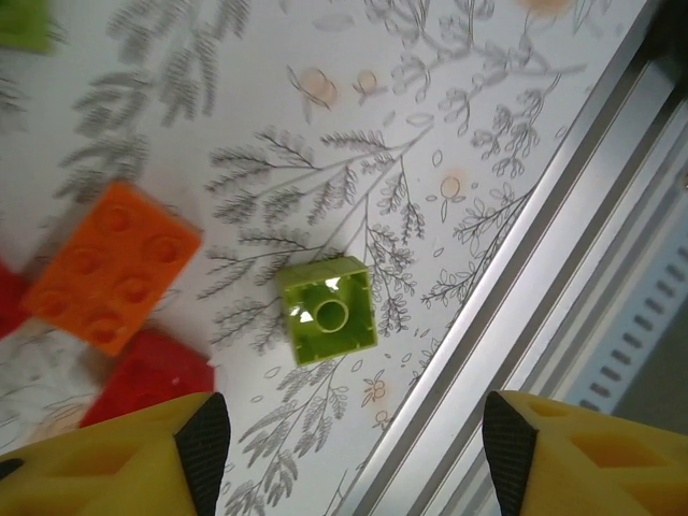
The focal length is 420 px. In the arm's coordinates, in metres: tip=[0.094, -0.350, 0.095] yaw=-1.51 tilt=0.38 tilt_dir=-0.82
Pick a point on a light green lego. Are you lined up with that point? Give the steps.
Light green lego: pixel (328, 310)
Going straight down, the gripper lands at: (303, 321)
Offset right in the picture ~ 0.010 m
Offset up in the picture ~ 0.003 m
Picture right, in the arm's axes = (cos(yaw), sin(yaw)) = (cos(-1.51), sin(-1.51)) = (0.061, -0.998)
Picture up, in the arm's axes = (-sin(yaw), cos(yaw)) = (0.998, 0.061)
Move = offset right * picture right + offset up * picture up = 0.010 * (0.061, -0.998) + 0.003 * (0.998, 0.061) = (0.004, -0.010) m
Goal = tip + move = (0.094, -0.350) + (0.004, -0.010) = (0.098, -0.360) m
Length of the move = sqrt(0.004**2 + (-0.010)**2) = 0.011 m
Lined up (within 0.02 m)? 0.011 < 0.02, so yes
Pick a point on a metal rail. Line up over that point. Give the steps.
Metal rail: pixel (538, 290)
Going straight down, the gripper lands at: (303, 321)
Offset right in the picture ~ 0.119 m
Offset up in the picture ~ -0.006 m, after correcting for the viewing angle (in raw pixels, the point is above the landing spot)
Picture right, in the arm's axes = (cos(yaw), sin(yaw)) = (cos(-1.51), sin(-1.51)) = (0.061, -0.998)
Picture up, in the arm's axes = (-sin(yaw), cos(yaw)) = (0.998, 0.061)
Move = offset right * picture right + offset up * picture up = 0.119 * (0.061, -0.998) + (-0.006) * (0.998, 0.061) = (0.001, -0.119) m
Goal = tip + move = (0.094, -0.350) + (0.001, -0.119) = (0.095, -0.469) m
Length of the move = sqrt(0.001**2 + (-0.119)**2) = 0.119 m
Lined up already (within 0.02 m)? 0.119 >= 0.02, so no
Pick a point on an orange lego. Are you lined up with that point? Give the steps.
Orange lego: pixel (113, 266)
Going straight down, the gripper lands at: (303, 321)
Offset right in the picture ~ -0.057 m
Offset up in the picture ~ 0.027 m
Picture right, in the arm's axes = (cos(yaw), sin(yaw)) = (cos(-1.51), sin(-1.51)) = (0.061, -0.998)
Picture up, in the arm's axes = (-sin(yaw), cos(yaw)) = (0.998, 0.061)
Move = offset right * picture right + offset up * picture up = -0.057 * (0.061, -0.998) + 0.027 * (0.998, 0.061) = (0.023, 0.059) m
Goal = tip + move = (0.094, -0.350) + (0.023, 0.059) = (0.117, -0.291) m
Length of the move = sqrt(0.023**2 + 0.059**2) = 0.063 m
Lined up (within 0.02 m)? 0.063 >= 0.02, so no
